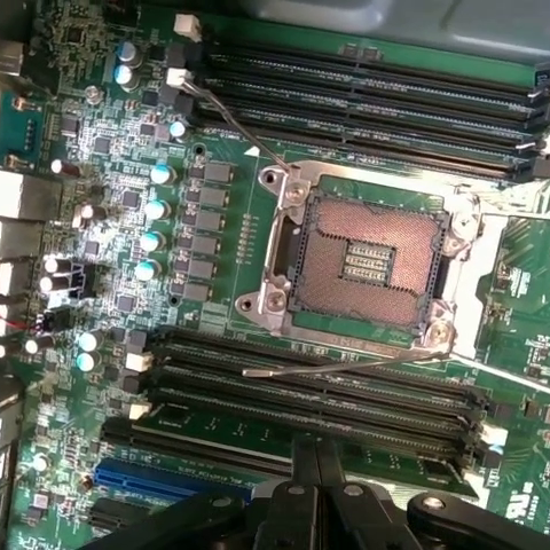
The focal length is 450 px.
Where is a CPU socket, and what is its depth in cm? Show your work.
Pixel: (399, 268)
Endpoints: (270, 243), (478, 281)
Size in the image = sqrt((478 - 270)^2 + (281 - 243)^2) = 211 px
True size ≈ 8.7 cm
Distance = focal length * true size / size in the image = 450 * 8.7 / 211 = 18.6 cm
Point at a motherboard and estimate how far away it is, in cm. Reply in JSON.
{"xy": [422, 209], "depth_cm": 19.0}
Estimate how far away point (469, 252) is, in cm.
18.5
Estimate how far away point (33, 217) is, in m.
0.18
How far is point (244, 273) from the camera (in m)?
0.20
